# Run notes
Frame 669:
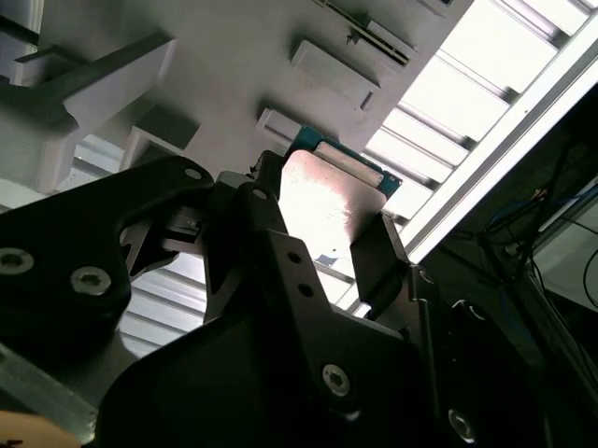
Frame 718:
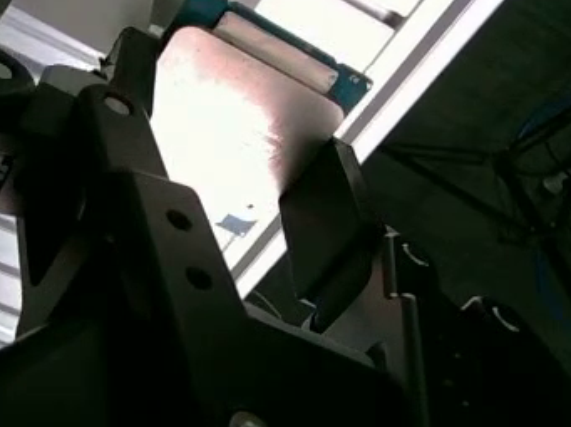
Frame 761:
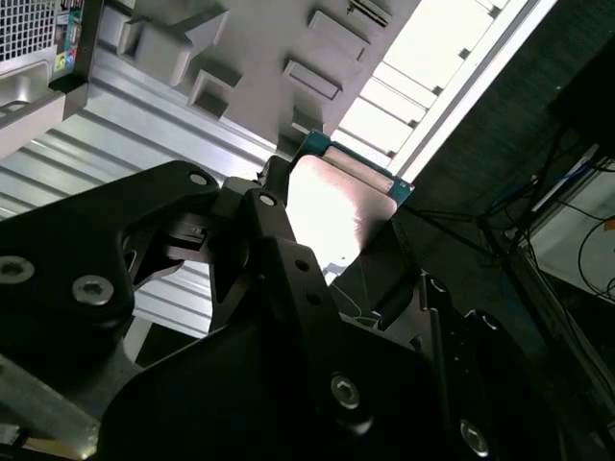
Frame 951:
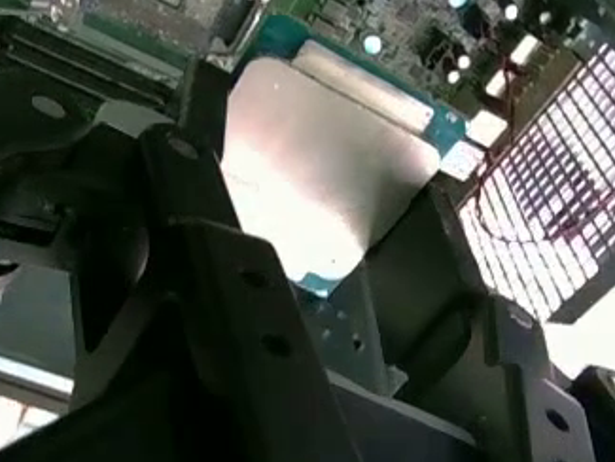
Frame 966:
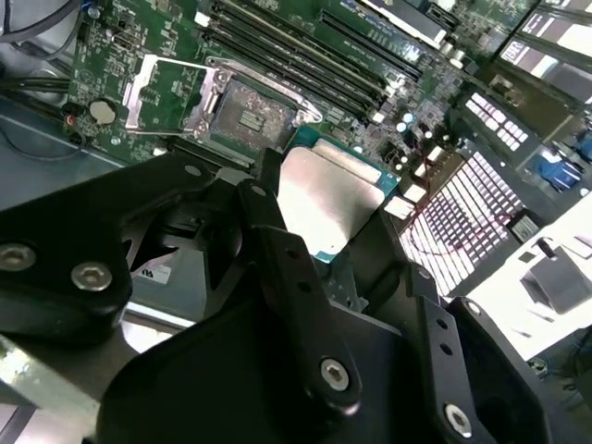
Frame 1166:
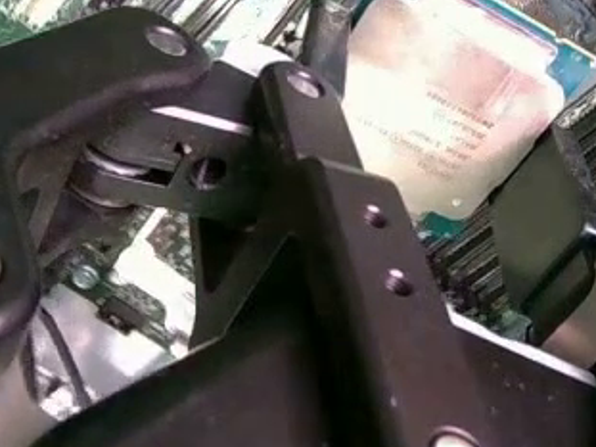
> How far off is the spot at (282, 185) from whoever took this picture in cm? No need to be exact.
Around 10 centimetres
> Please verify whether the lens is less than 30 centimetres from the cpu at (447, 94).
Yes
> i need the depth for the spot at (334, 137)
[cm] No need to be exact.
Around 11 centimetres
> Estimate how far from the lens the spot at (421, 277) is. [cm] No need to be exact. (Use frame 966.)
Around 12 centimetres
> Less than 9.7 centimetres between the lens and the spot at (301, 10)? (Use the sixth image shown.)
No
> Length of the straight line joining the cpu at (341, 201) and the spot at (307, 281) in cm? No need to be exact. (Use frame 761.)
Around 7 centimetres
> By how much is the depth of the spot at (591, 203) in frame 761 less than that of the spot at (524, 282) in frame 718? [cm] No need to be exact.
50 centimetres
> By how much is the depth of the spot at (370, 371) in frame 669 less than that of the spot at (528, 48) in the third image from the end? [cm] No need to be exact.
26 centimetres
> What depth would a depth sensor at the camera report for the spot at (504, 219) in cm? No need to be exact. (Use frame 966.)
Around 23 centimetres
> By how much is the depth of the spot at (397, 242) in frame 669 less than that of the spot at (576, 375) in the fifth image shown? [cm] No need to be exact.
189 centimetres
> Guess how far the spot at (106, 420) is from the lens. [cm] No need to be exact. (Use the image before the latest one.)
Around 5 centimetres
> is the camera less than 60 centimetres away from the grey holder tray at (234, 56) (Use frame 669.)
Yes
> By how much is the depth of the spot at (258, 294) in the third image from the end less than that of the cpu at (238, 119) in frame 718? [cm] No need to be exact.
6 centimetres
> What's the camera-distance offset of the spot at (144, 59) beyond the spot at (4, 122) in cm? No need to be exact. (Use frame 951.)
Around 24 centimetres
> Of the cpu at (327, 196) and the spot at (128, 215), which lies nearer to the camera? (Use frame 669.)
The spot at (128, 215)
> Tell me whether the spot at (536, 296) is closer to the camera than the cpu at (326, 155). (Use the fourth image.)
No
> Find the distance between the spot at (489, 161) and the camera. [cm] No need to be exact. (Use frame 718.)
Around 142 centimetres
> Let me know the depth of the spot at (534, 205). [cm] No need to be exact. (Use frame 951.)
Around 31 centimetres
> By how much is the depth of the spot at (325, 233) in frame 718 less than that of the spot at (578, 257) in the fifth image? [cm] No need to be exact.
27 centimetres
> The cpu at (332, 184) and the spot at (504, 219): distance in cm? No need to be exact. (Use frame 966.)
Around 14 centimetres
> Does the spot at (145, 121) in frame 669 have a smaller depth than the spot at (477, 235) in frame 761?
Yes
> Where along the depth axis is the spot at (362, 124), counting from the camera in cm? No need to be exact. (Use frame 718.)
Around 39 centimetres
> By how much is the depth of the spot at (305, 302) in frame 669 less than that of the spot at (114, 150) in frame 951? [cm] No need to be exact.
4 centimetres
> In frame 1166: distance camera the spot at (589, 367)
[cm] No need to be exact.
Around 10 centimetres
